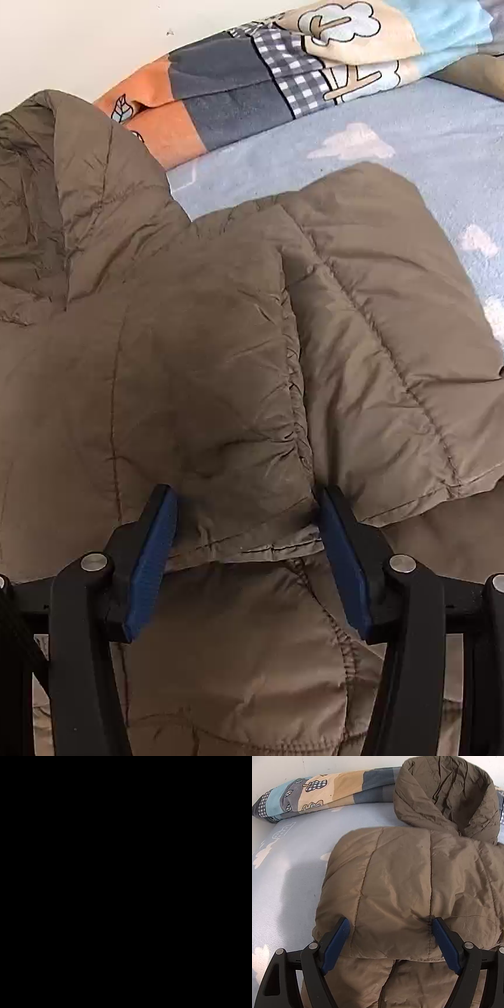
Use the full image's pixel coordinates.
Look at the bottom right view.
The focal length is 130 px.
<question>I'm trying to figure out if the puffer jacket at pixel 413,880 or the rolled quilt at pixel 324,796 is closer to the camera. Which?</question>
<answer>Going with the puffer jacket.</answer>
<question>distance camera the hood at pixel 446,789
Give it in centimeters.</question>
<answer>The camera is 25.6 cm from the hood at pixel 446,789.</answer>
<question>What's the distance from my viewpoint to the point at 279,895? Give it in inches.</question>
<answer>Somewhere near 8.9 in.</answer>
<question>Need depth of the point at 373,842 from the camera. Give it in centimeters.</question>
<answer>About 17.1 cm from the camera.</answer>
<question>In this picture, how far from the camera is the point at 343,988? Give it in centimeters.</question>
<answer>It's about 9.6 cm away.</answer>
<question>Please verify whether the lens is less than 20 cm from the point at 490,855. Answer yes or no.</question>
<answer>Yes.</answer>
